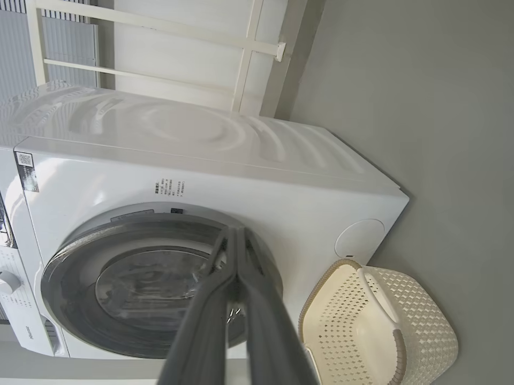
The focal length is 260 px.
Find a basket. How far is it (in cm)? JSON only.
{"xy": [377, 335], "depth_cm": 56.5}
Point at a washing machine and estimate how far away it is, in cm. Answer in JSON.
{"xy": [106, 178], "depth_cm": 39.2}
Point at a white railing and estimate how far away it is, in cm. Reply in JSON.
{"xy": [182, 30], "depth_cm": 95.7}
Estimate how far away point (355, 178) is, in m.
0.49
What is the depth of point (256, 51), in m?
1.02
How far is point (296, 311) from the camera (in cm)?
62.2
